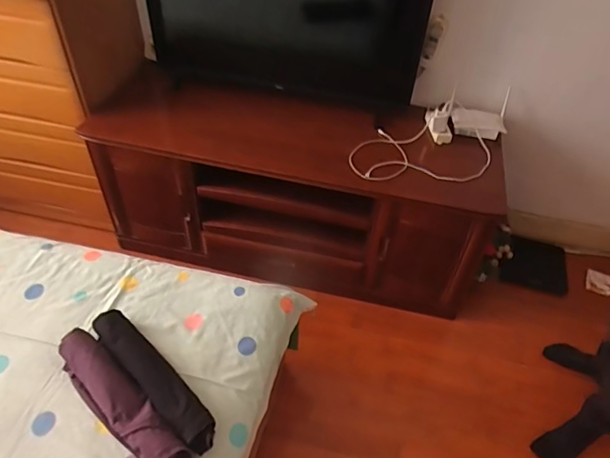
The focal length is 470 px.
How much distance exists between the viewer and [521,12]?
1.474 meters

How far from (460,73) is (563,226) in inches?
31.64

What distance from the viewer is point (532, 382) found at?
1.559 meters

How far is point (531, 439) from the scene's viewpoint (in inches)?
56.36

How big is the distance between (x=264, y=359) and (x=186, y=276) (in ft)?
1.099

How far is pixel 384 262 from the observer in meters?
1.625

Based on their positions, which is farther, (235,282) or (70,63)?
(70,63)

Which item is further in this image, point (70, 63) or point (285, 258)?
point (285, 258)

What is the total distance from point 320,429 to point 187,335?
60.8 cm

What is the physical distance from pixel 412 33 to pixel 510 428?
1.944 m

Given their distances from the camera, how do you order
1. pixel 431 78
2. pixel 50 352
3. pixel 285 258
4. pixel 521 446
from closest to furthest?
1. pixel 50 352
2. pixel 521 446
3. pixel 431 78
4. pixel 285 258

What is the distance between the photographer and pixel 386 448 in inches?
57.08

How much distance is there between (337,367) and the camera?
1.610m

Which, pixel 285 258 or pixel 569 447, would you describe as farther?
pixel 285 258

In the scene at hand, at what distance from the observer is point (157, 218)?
1741 millimetres

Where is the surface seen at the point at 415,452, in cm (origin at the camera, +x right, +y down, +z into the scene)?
(34.1, 68.9, 143.6)

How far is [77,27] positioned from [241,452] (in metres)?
1.254

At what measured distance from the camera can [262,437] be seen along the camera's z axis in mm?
1440

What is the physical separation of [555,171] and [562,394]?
82.0 cm

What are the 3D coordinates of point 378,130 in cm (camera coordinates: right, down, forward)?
(25.0, -33.2, 158.3)

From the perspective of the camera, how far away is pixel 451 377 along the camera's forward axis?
159.7 centimetres

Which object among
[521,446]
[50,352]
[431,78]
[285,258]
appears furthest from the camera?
[285,258]

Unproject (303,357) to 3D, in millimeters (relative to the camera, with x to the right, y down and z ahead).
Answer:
(-4, 437, 1602)
